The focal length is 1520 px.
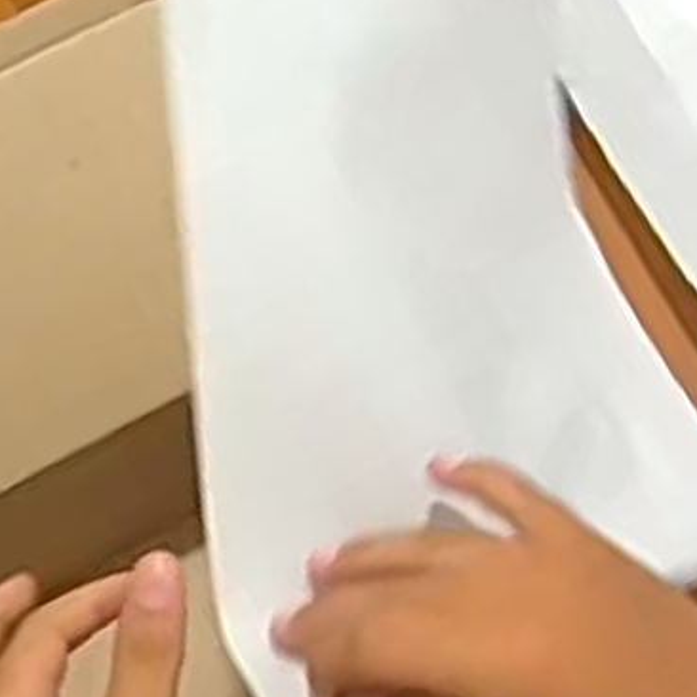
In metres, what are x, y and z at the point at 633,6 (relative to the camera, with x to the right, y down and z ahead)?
(0.137, -0.164, 0.729)

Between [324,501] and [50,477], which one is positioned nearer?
[324,501]

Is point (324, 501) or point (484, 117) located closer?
point (324, 501)

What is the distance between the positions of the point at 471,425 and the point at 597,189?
21.6cm

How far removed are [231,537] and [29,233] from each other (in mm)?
169

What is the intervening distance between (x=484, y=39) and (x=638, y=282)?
15.8cm

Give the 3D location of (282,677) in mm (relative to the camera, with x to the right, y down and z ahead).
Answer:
(-19, 93, 434)

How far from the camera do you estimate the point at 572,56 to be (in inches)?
28.88

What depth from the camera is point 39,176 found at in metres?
0.554

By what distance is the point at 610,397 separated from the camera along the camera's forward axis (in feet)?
1.798

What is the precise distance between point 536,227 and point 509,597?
0.200 metres

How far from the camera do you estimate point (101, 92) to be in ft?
1.819

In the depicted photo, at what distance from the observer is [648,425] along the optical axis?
0.549 meters

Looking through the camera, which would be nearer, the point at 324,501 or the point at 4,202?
the point at 324,501

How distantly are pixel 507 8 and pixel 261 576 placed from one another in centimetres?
25.2

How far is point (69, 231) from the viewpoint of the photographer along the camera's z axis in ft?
1.831

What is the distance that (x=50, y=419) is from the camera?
0.561 meters

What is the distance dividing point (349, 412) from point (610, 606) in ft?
0.356

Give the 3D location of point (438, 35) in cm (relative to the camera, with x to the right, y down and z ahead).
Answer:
(3.2, -11.2, 54.2)

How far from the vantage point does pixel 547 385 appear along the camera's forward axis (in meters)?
0.531

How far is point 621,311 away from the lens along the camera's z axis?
0.583 m
